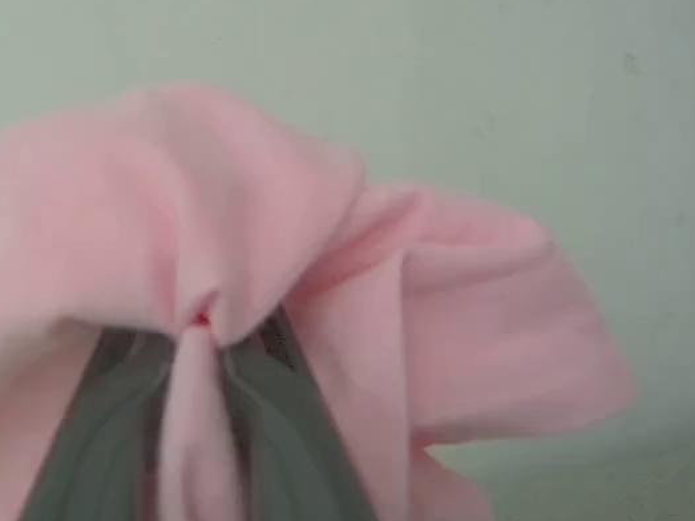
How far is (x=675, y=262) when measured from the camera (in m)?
0.55

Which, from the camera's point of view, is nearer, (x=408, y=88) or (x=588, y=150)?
(x=408, y=88)

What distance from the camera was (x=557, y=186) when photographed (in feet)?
1.59

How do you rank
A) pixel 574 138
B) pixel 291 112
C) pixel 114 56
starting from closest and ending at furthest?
pixel 114 56, pixel 291 112, pixel 574 138

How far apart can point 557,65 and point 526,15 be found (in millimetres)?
41

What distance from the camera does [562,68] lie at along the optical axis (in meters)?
0.44

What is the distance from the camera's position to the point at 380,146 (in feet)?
1.43

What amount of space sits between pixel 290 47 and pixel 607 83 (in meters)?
0.21

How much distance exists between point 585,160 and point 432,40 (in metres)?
0.14

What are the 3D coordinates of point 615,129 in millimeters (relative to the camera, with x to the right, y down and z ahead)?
(177, -89, 475)

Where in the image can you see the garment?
(63,222)

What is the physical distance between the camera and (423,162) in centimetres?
44.9

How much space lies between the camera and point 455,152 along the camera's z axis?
0.45 metres

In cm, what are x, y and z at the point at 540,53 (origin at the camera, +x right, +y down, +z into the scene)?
(12.0, -13.1, 43.2)

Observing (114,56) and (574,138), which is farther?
(574,138)

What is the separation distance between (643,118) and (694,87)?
0.04 meters

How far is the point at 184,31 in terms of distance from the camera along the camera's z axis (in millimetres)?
365

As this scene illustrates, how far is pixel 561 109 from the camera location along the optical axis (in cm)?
45.6
